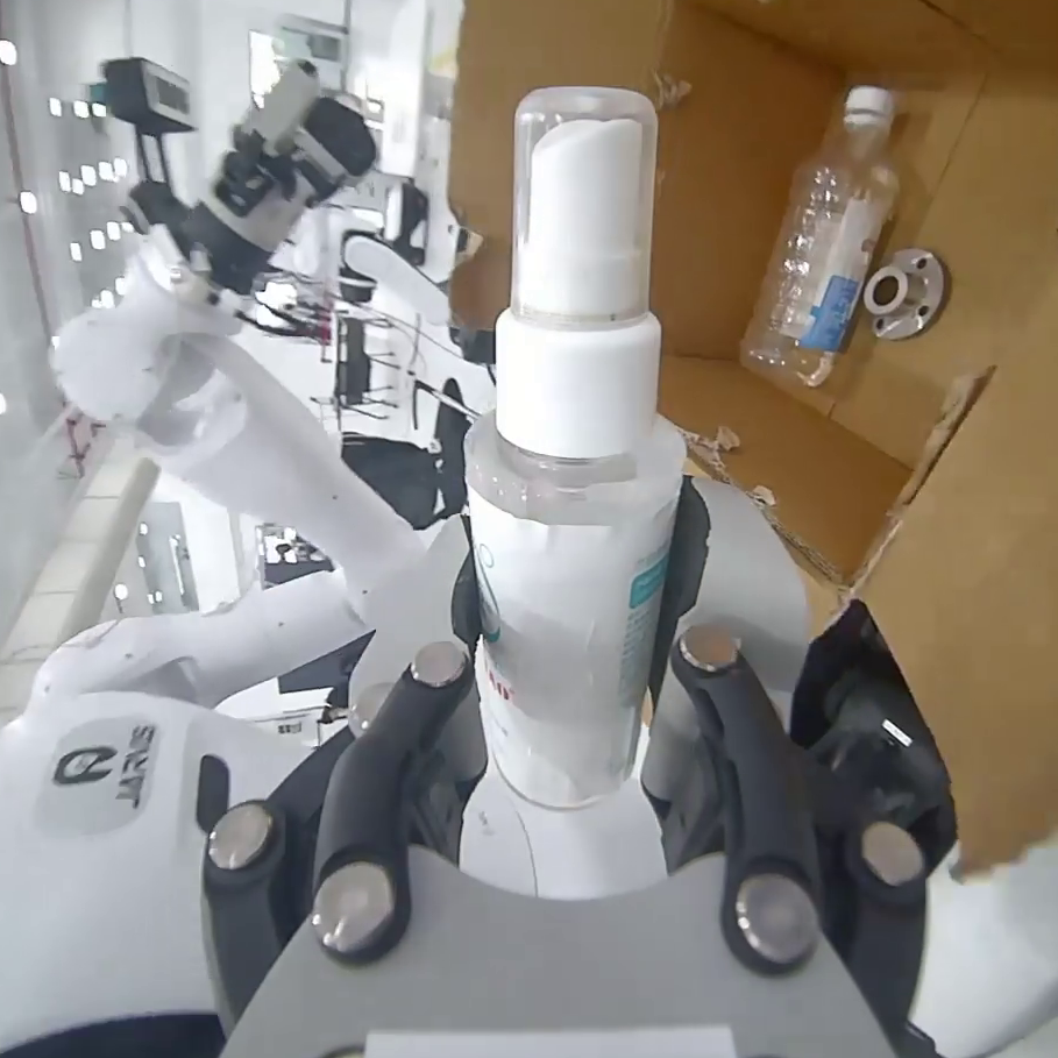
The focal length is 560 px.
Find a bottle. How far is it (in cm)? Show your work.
Pixel: (570, 467)
Endpoints: (467, 448), (684, 448)
Size in the image = 684 − 467 = 217 px
Physical size ≈ 4.0 cm
Depth = focal length × physical size ÷ size in the image = 560 × 4.0 ÷ 217 = 10.3 cm
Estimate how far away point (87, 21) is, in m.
4.557
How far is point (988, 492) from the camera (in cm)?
16.4
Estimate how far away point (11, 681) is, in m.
4.427
